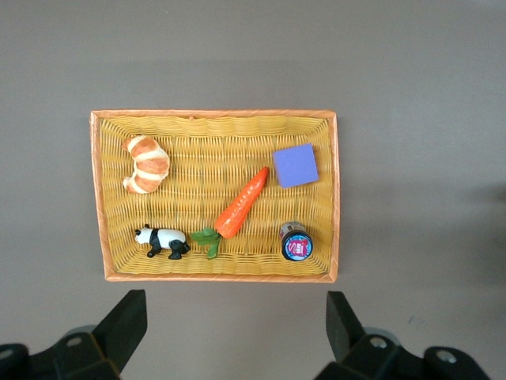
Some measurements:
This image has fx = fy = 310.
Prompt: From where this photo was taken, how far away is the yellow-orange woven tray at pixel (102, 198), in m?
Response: 0.506 metres.

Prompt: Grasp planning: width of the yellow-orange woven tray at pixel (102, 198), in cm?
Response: 27.8 centimetres.

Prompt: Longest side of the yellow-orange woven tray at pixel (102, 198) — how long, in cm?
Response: 39.8 centimetres.

